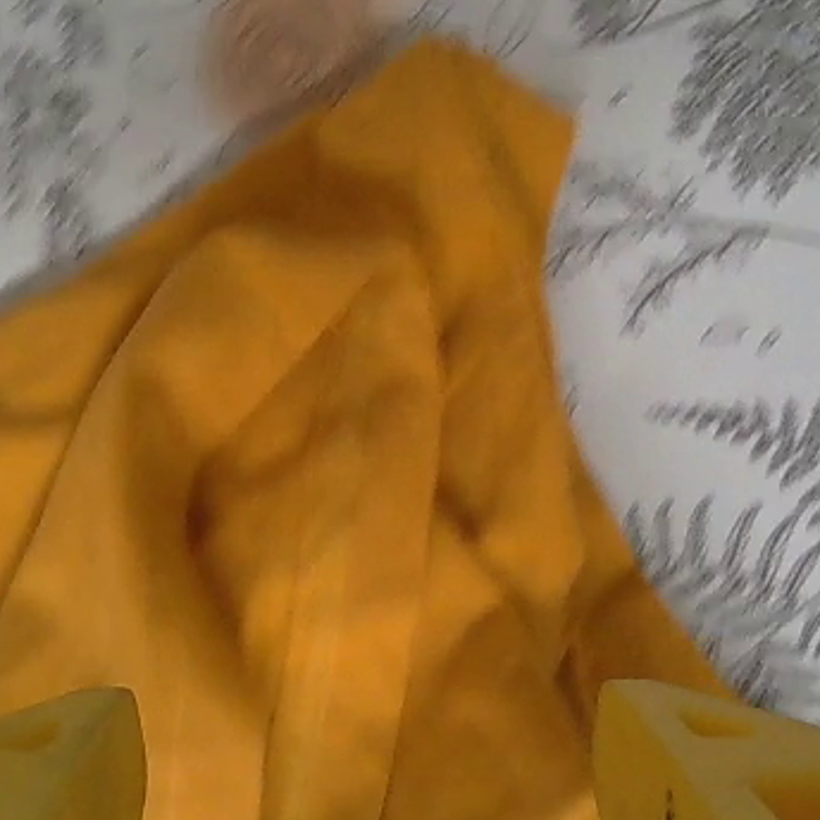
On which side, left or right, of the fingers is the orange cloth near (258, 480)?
Left.
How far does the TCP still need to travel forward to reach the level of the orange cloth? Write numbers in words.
Eighty millimetres.
